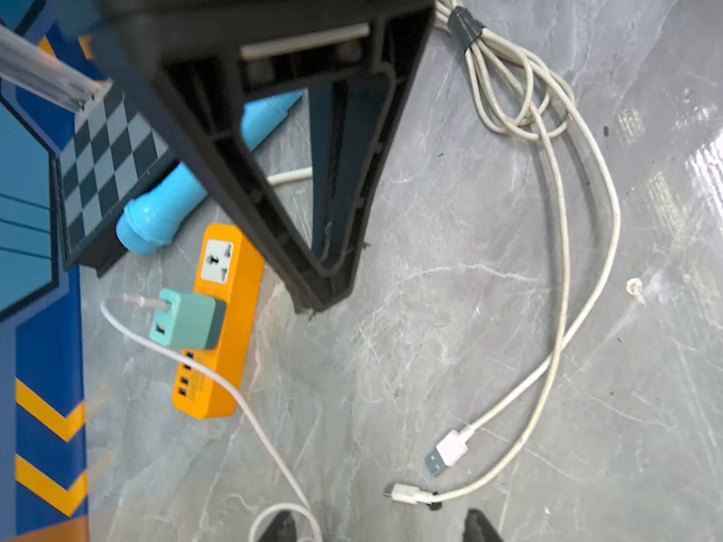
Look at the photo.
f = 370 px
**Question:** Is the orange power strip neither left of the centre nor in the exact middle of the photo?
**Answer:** No.

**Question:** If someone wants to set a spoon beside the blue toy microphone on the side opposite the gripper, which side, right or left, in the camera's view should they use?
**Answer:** Left.

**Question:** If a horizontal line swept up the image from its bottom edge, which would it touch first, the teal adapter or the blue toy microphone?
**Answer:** The teal adapter.

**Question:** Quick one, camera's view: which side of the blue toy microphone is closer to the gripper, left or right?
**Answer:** Right.

